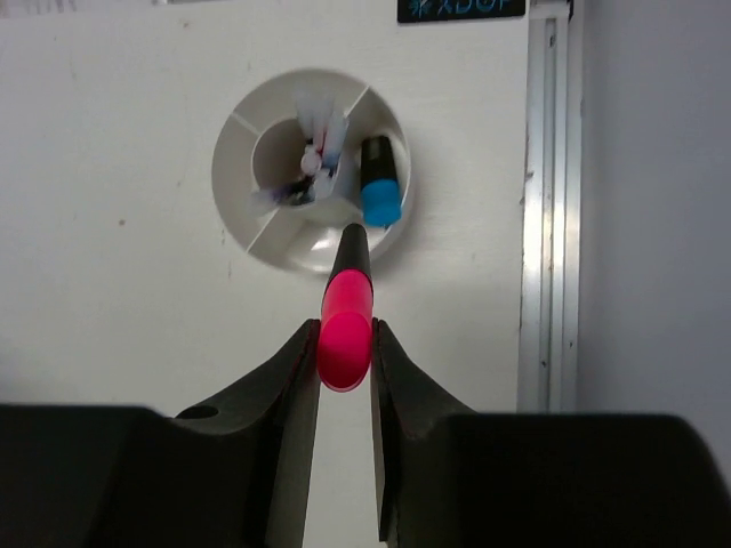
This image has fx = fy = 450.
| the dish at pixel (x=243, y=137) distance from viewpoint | 34.7 cm. |
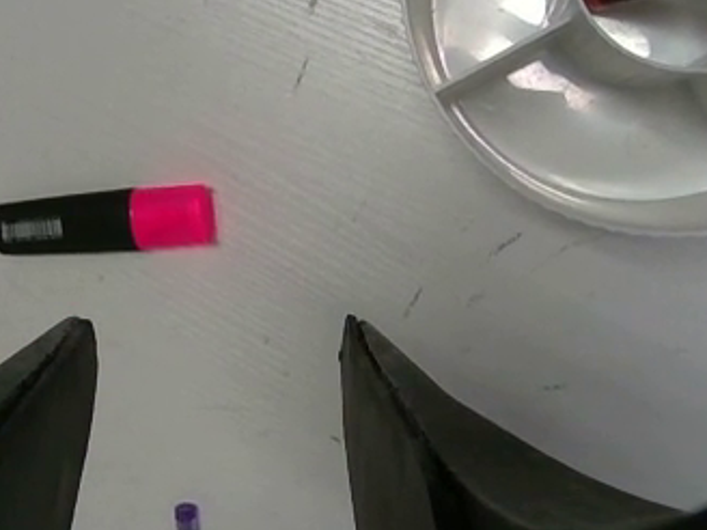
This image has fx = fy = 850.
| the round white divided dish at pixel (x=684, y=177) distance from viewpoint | 30.5 cm. |
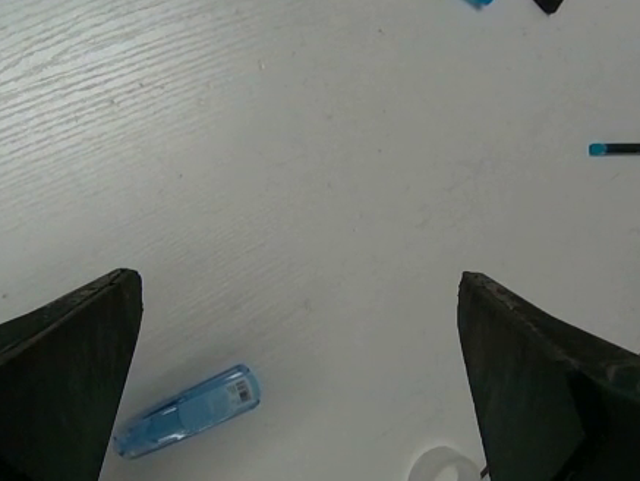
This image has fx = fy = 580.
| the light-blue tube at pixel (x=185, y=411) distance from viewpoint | 33.0 cm. |
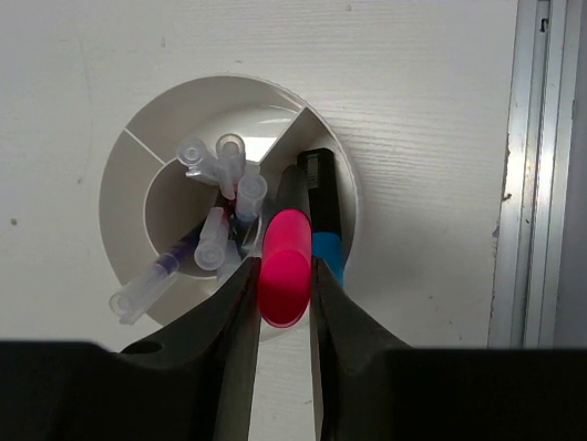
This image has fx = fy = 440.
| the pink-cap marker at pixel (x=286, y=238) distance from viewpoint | 13.8 cm. |
